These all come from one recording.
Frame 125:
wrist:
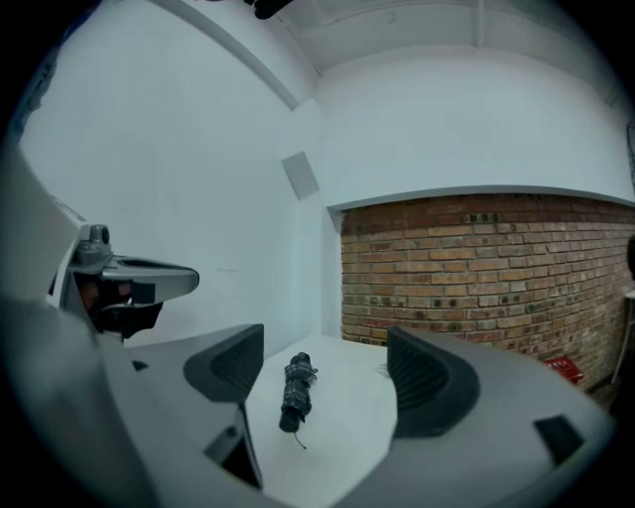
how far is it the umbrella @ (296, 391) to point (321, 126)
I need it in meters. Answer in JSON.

{"result_m": 1.270}

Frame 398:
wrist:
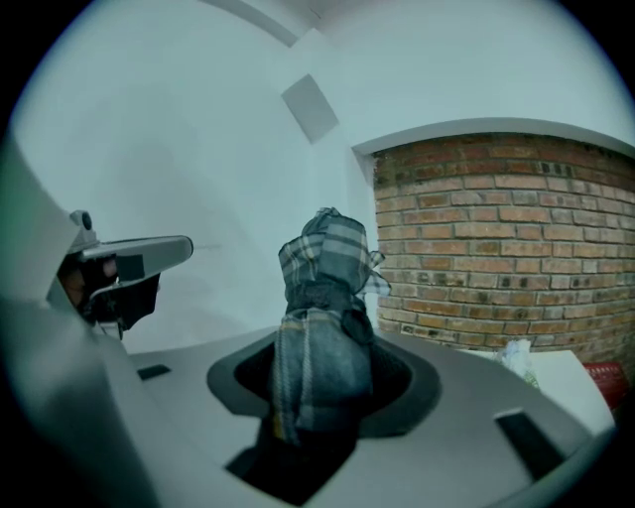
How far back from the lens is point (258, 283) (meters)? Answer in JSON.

{"result_m": 0.388}

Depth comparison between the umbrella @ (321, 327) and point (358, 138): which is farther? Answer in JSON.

{"result": "point (358, 138)"}

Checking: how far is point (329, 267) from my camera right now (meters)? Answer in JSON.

{"result_m": 0.097}

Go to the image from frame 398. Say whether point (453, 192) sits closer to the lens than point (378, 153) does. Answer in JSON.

{"result": true}

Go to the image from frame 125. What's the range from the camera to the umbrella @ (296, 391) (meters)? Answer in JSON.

{"result_m": 0.247}

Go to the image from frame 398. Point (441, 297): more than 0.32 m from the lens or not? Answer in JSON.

{"result": true}

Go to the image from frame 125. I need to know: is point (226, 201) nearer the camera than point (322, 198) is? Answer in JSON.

{"result": true}

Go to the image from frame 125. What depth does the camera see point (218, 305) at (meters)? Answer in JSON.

{"result_m": 0.413}

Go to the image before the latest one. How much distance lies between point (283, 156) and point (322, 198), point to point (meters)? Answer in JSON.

{"result_m": 0.319}

